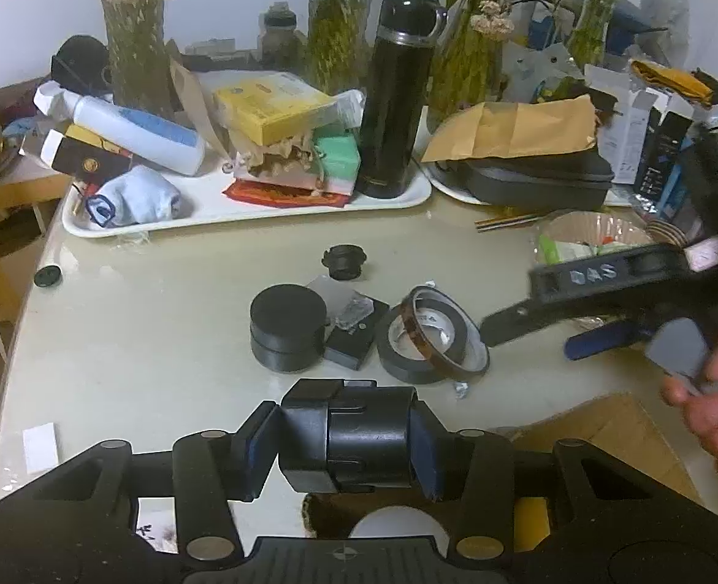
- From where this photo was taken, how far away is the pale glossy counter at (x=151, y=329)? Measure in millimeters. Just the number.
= 352
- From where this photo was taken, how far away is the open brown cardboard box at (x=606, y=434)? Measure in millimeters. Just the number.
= 288
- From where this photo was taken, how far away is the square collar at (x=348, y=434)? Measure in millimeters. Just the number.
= 130
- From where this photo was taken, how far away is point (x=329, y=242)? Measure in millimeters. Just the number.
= 464
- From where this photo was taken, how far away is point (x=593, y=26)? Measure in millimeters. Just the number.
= 616
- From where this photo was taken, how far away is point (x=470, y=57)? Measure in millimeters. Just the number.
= 601
